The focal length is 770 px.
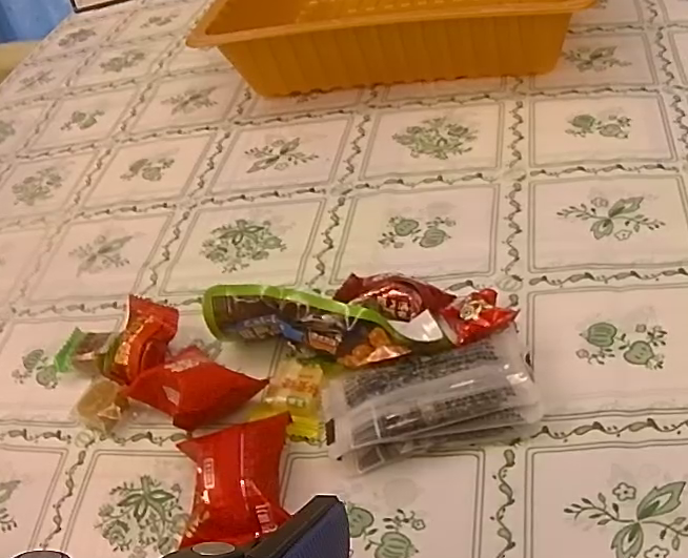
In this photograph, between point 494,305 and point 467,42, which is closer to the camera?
point 494,305

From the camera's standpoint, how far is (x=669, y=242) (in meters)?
0.366

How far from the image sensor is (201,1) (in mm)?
763

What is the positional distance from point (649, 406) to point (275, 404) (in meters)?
0.160

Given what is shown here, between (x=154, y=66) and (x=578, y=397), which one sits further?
(x=154, y=66)

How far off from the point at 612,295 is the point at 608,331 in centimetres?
2.3

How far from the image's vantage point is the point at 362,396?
0.318 m

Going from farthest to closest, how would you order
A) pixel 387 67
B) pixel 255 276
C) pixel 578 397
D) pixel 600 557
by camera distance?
pixel 387 67 → pixel 255 276 → pixel 578 397 → pixel 600 557

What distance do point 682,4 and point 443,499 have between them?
1.477 feet

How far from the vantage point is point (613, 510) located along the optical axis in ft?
0.891

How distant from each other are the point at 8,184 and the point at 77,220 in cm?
11.2

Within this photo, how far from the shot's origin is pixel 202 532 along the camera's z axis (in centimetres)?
29.0

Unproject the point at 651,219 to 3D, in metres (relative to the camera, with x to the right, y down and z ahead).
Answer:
(0.156, -0.032, 0.380)

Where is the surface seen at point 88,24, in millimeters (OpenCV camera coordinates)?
(-288, -273, 799)

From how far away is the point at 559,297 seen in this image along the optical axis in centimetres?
35.7

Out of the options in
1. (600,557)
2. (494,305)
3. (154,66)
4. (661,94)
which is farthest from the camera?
(154,66)

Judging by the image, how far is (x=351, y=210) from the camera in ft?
1.462

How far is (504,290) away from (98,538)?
22.1 centimetres

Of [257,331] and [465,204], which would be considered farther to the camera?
[465,204]

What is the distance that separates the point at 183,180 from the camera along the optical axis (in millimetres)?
516

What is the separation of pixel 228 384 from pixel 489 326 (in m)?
0.117

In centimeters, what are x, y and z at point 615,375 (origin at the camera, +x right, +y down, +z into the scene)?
(11.4, 4.1, 31.7)

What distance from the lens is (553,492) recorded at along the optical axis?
28.4cm
